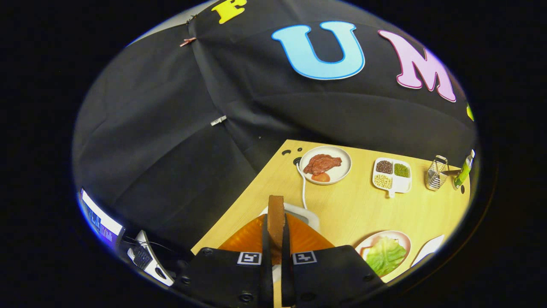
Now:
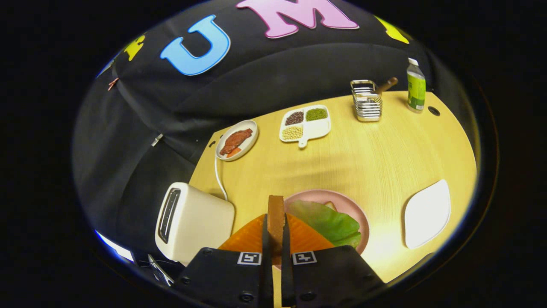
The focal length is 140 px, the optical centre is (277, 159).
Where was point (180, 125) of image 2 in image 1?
[251, 117]
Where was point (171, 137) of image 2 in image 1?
[234, 123]
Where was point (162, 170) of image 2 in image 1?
[209, 154]
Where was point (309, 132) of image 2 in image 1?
[396, 186]
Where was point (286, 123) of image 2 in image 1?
[377, 169]
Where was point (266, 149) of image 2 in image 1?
[356, 187]
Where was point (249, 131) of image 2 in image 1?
[339, 160]
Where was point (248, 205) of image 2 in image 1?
[333, 235]
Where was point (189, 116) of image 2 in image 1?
[269, 113]
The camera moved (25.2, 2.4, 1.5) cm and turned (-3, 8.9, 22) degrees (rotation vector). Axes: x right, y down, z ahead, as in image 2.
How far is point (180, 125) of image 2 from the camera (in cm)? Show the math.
In image 1: (251, 117)
Lens distortion: too large to triangulate
Depth ≈ 73.7 cm
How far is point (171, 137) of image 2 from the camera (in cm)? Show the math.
In image 1: (234, 123)
Lens distortion: too large to triangulate
Depth ≈ 77.0 cm
